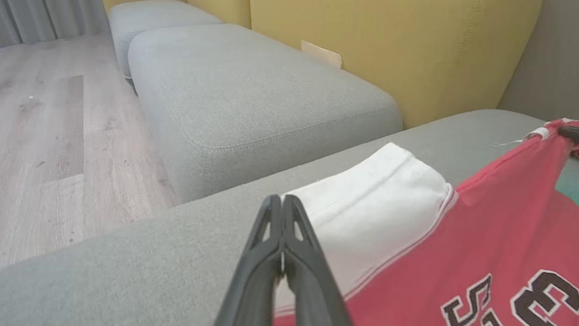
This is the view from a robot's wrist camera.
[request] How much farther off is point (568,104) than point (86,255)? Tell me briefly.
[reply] Something like 439 millimetres.
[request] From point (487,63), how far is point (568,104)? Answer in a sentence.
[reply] They're about 260 millimetres apart.
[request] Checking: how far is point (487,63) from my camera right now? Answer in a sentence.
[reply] The depth is 695 millimetres.
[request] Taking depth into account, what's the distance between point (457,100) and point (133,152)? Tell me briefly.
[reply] 1104 millimetres or so.
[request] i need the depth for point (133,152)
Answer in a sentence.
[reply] The depth is 1105 millimetres.
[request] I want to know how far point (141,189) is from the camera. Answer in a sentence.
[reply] I'd estimate 927 millimetres.
